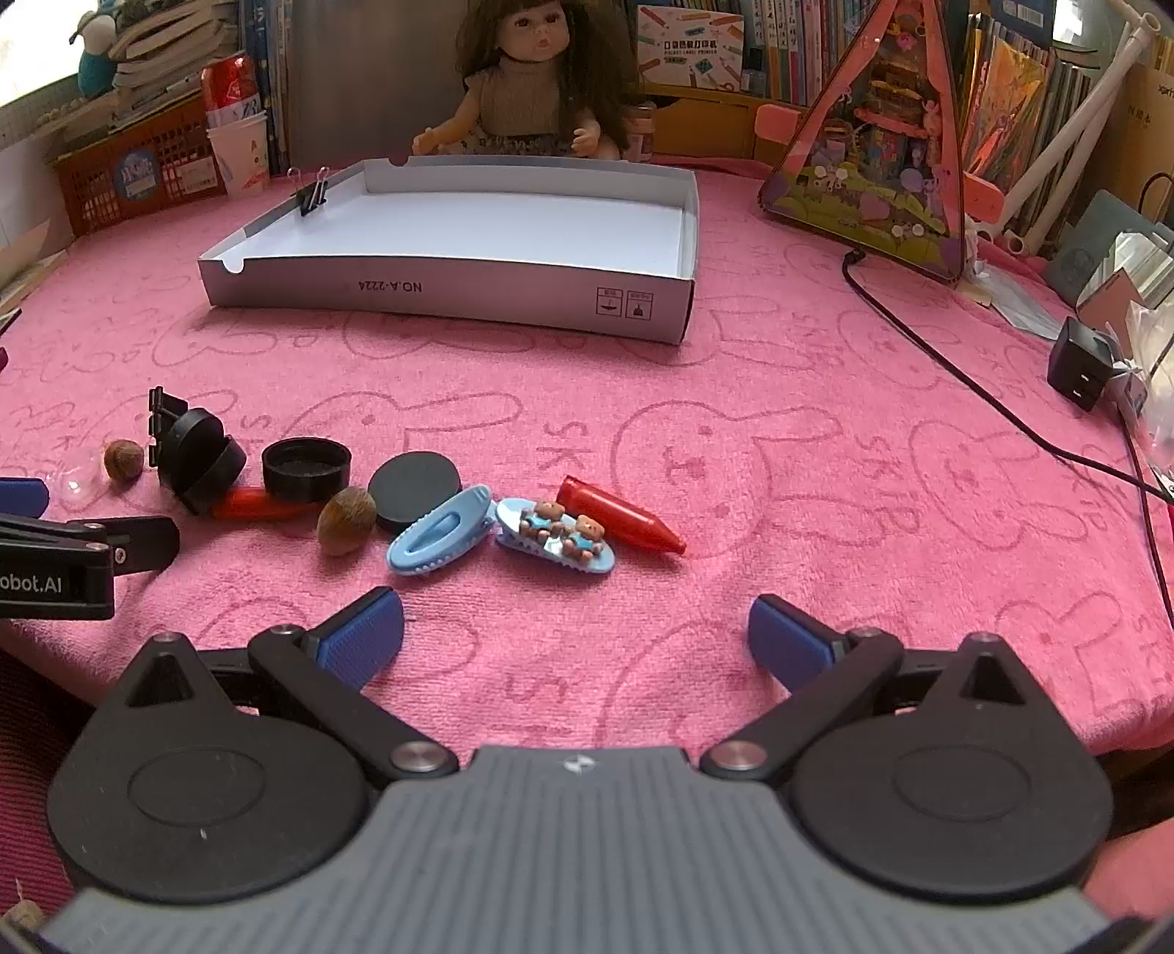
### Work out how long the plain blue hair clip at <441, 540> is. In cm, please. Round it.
4 cm

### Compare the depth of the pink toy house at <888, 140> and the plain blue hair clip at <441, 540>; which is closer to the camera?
the plain blue hair clip

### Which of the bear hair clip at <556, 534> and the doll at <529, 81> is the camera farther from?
the doll

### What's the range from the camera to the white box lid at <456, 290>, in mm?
258 mm

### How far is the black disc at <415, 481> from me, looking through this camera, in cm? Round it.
18 cm

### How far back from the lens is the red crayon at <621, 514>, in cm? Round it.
17 cm

